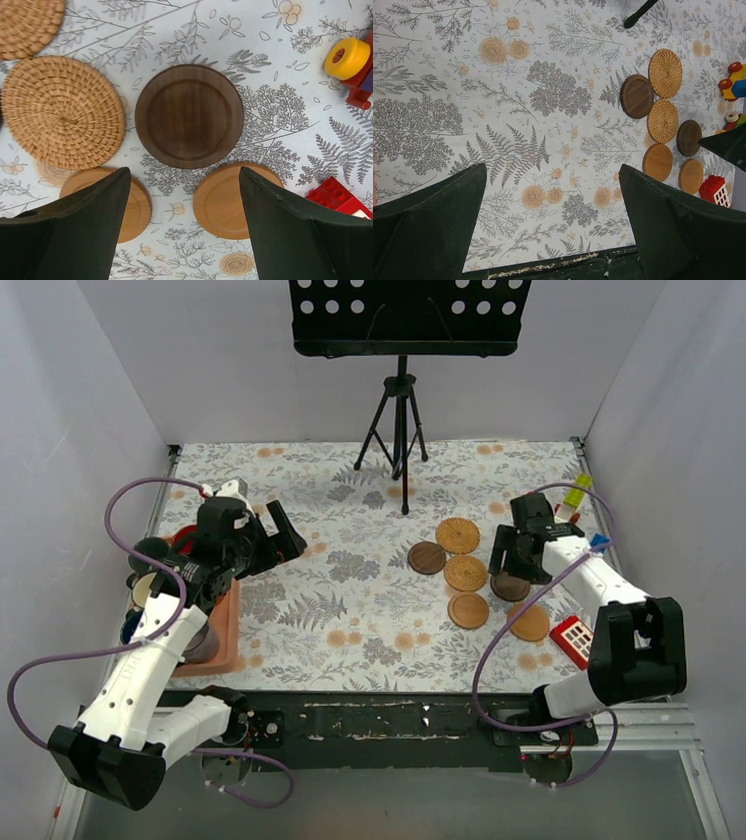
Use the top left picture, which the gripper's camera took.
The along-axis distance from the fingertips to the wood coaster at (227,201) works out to 1.8 centimeters.
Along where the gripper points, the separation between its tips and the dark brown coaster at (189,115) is 5.5 centimeters.
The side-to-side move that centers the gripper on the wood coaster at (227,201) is 4.1 centimeters right.
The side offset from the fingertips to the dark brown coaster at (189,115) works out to 0.4 centimeters right.
